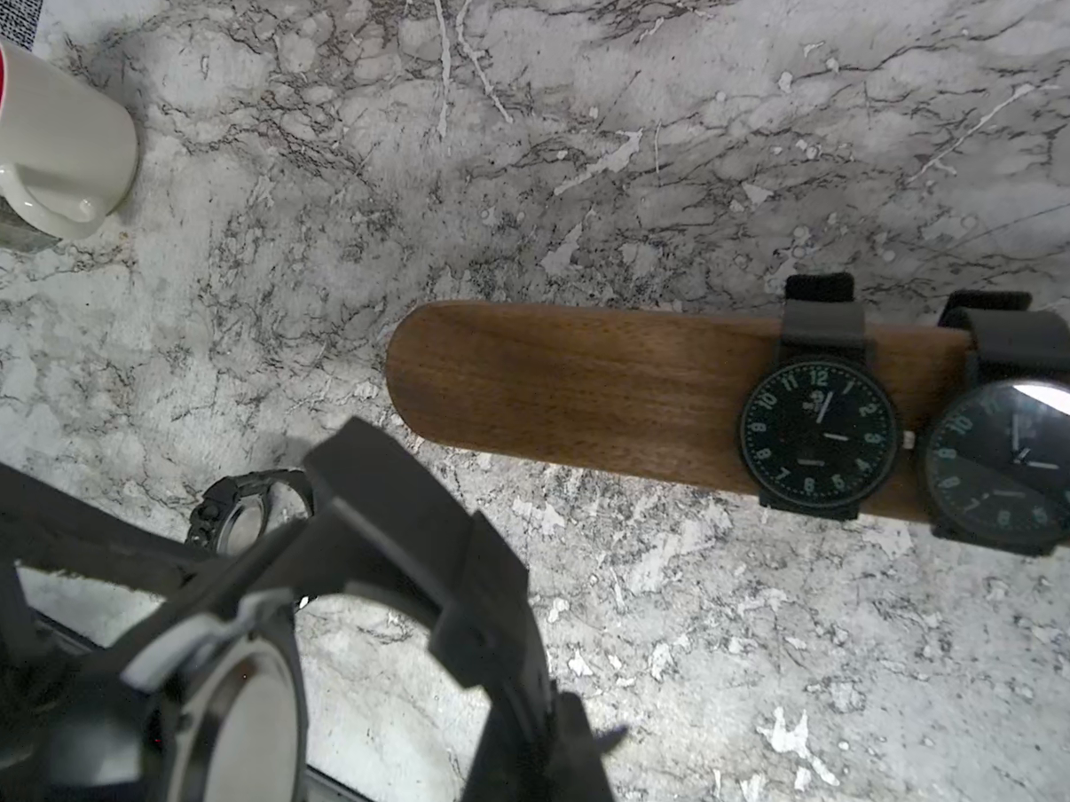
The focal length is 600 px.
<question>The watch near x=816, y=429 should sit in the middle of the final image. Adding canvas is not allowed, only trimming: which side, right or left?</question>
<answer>left</answer>
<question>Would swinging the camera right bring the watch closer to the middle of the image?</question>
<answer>yes</answer>
